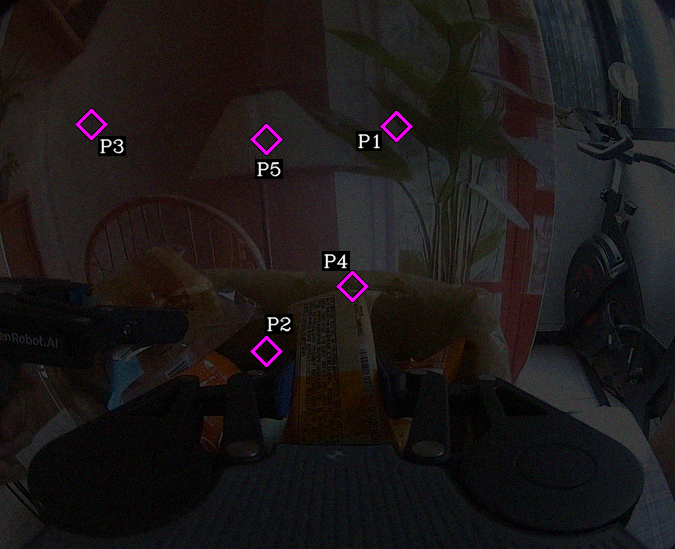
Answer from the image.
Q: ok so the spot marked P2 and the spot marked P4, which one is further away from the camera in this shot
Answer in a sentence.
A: It's the spot marked P2.
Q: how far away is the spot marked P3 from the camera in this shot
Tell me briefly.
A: 37.8 centimetres or so.
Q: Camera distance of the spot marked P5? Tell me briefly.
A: Roughly 41.2 centimetres from the viewpoint.
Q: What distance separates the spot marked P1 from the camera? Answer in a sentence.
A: The depth is 40.7 centimetres.
